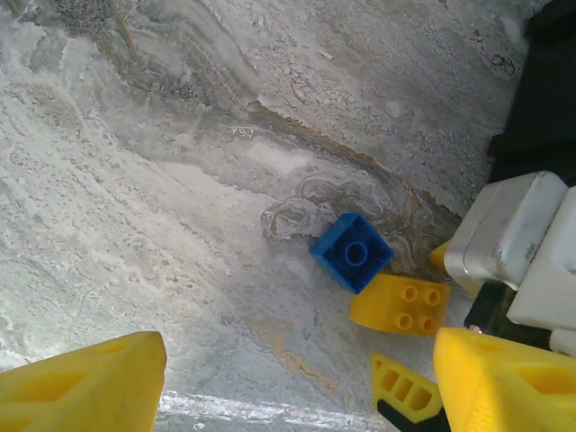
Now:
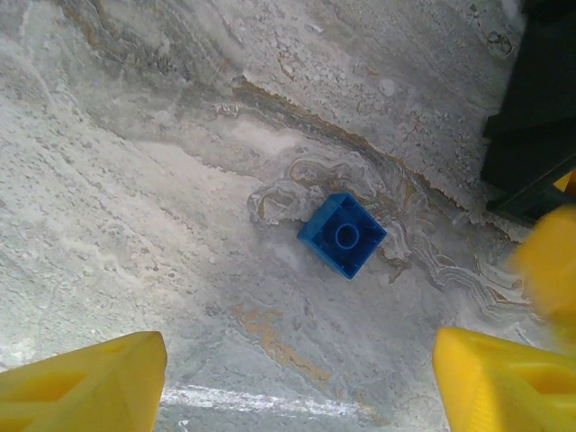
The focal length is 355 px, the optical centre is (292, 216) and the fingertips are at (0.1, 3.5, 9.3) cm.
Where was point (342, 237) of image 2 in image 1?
[351, 254]
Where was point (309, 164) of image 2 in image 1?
[319, 182]
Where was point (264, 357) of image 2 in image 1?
[275, 365]
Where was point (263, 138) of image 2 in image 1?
[276, 158]
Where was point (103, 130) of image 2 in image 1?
[129, 152]
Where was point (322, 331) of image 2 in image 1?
[331, 341]
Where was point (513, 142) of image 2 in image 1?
[516, 161]
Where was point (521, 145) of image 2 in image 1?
[524, 164]
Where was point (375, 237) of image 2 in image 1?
[383, 256]
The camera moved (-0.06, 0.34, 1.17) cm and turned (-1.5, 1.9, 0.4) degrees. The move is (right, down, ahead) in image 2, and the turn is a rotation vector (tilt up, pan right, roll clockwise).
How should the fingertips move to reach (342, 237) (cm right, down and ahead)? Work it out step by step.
Match in image 1: (351, 254)
Lens distortion: small
Without the rotation = (351, 254) rotated by (1.5, -1.9, -0.4) degrees = (339, 244)
Disparity in y = 244 - 237 = 7 px, too small to triangulate
Estimated depth ≈ 18.4 cm
Right of the camera = (x - centre x) × depth / focal length = (342 - 292) × 18.4 / 355 = 2.6 cm
Down from the camera = (y - centre y) × depth / focal length = (237 - 216) × 18.4 / 355 = 1.1 cm
Offset = (right, down, depth) - fingertips = (2.6, 1.1, 18.4) - (0.1, 3.5, 9.3) = (2.5, -2.4, 9.1) cm
Between the fingers? no
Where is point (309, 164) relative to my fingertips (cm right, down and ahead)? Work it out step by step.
Match in image 1: (319, 182)
Lens distortion: small
Without the rotation = (319, 182) rotated by (1.5, -1.9, -0.4) degrees = (307, 173)
Disparity in y = 173 - 164 = 9 px, too small to triangulate
Estimated depth ≈ 19.5 cm
Right of the camera = (x - centre x) × depth / focal length = (309 - 292) × 19.5 / 355 = 0.9 cm
Down from the camera = (y - centre y) × depth / focal length = (164 - 216) × 19.5 / 355 = -2.9 cm
Offset = (right, down, depth) - fingertips = (0.9, -2.9, 19.5) - (0.1, 3.5, 9.3) = (0.8, -6.4, 10.2) cm
Between the fingers? no
